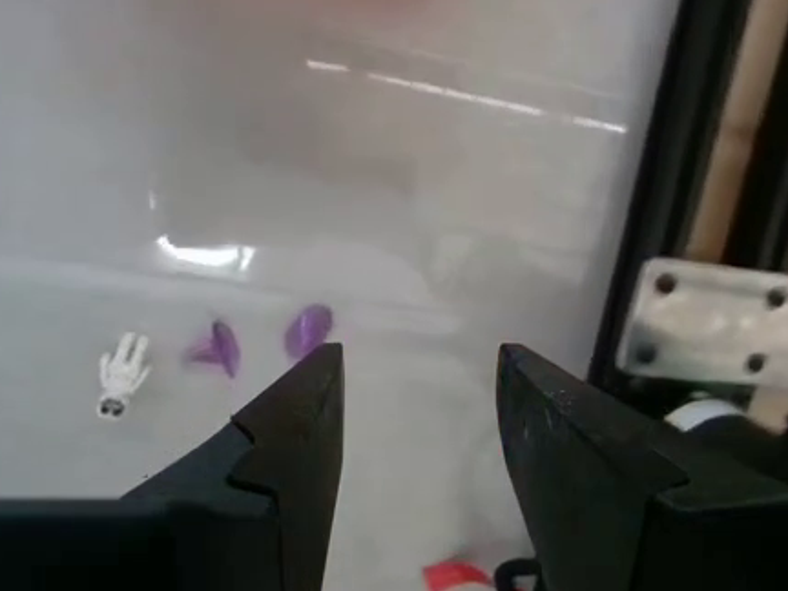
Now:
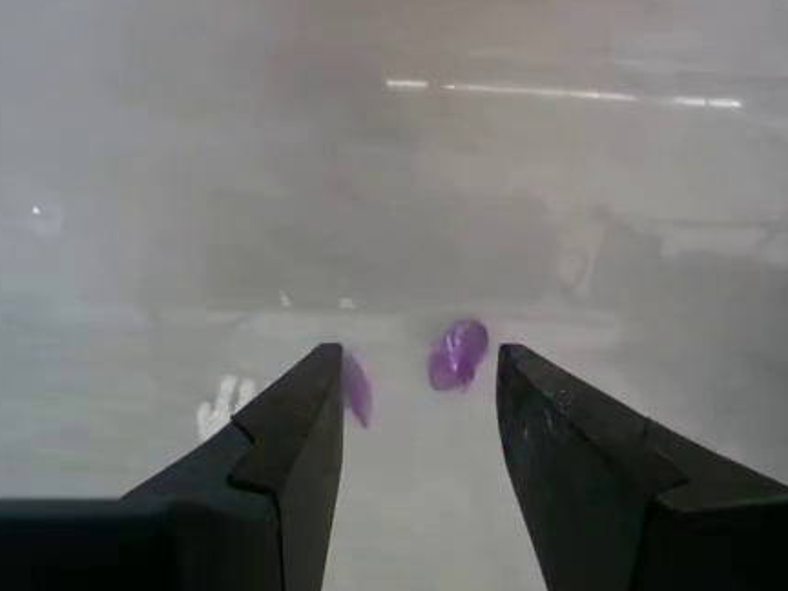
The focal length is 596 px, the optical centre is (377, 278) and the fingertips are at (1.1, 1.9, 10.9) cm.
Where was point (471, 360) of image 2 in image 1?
[320, 335]
